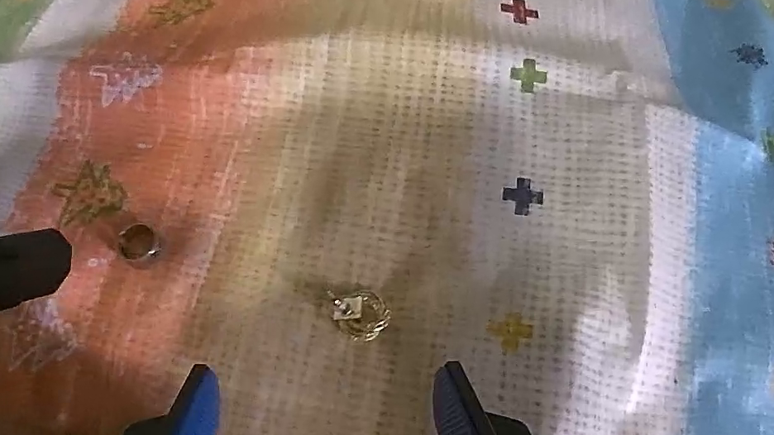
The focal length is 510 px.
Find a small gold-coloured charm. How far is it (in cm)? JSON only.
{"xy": [360, 313], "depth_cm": 18.4}
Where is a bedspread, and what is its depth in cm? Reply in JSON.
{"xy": [641, 131], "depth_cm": 18.1}
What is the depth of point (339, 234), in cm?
19.7
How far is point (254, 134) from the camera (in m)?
0.22
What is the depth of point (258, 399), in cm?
17.6
